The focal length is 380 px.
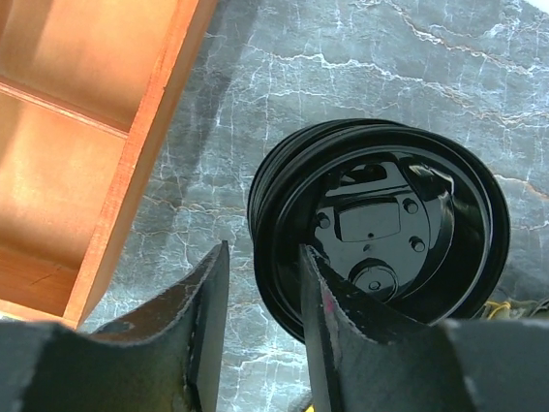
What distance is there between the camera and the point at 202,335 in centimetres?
8.8

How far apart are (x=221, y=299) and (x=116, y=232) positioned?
7.3 cm

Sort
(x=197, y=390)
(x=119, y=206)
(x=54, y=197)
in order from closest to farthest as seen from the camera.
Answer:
(x=197, y=390)
(x=119, y=206)
(x=54, y=197)

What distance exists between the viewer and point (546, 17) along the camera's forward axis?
0.705 feet

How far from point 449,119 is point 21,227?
24.1 centimetres

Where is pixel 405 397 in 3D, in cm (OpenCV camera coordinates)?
(1.6, 2.3, 4.6)

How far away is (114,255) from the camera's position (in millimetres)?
188

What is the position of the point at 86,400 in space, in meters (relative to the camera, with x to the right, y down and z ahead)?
(-0.020, 0.021, 0.040)

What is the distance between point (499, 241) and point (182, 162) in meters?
0.153

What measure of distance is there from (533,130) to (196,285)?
0.224 meters

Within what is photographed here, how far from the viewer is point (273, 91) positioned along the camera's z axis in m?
0.202

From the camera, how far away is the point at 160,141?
190mm

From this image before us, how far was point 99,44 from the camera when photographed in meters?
0.183

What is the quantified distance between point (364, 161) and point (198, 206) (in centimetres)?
9.6

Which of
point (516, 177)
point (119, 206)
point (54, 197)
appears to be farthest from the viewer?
point (516, 177)

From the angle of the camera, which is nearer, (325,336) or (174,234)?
(325,336)

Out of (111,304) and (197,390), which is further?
(111,304)

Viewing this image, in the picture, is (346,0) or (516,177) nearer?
(346,0)

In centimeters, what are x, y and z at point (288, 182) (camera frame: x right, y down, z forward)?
(0.5, -0.9, 15.0)

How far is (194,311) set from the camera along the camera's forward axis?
86mm

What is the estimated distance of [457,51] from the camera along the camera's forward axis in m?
0.211

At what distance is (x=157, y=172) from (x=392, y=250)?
0.125 m

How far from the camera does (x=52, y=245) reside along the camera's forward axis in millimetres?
197
